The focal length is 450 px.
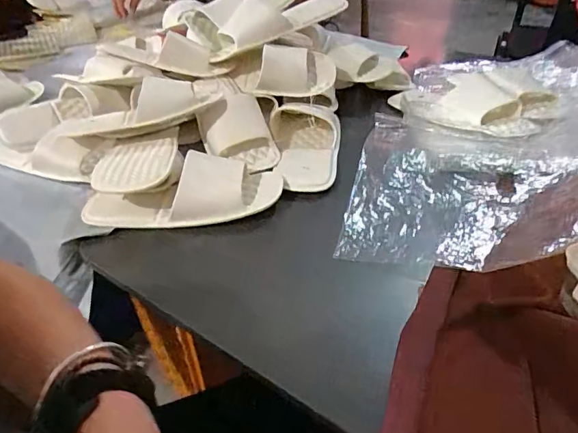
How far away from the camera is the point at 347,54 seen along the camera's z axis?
0.86m

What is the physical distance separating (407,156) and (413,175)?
0.04m

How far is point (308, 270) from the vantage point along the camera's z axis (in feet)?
1.71

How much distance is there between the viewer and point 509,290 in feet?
1.44

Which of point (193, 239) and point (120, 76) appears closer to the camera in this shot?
point (193, 239)

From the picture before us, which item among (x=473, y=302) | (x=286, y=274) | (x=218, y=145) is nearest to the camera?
(x=473, y=302)

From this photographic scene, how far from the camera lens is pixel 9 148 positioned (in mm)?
703

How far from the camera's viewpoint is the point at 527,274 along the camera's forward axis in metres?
0.45

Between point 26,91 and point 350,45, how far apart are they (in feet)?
2.11

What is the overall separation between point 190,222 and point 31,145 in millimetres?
331

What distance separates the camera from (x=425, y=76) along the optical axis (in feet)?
3.32

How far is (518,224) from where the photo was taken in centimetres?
52.7

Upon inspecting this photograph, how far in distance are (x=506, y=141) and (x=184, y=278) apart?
0.50 meters

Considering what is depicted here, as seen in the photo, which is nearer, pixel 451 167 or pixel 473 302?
pixel 473 302

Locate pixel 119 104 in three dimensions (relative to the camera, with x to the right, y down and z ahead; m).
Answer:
(-0.292, -0.194, 0.777)

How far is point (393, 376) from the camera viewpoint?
0.43m

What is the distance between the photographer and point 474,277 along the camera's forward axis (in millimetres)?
469

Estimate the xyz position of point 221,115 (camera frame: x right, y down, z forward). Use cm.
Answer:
(-10.5, -15.6, 69.5)

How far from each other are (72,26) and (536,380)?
1.45 m

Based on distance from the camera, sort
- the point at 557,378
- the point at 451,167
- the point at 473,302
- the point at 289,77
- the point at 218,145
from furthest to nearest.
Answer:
the point at 289,77, the point at 218,145, the point at 451,167, the point at 473,302, the point at 557,378

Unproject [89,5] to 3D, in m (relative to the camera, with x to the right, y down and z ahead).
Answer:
(-0.616, -0.649, 1.386)

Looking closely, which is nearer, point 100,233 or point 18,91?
point 100,233

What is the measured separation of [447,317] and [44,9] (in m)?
1.44
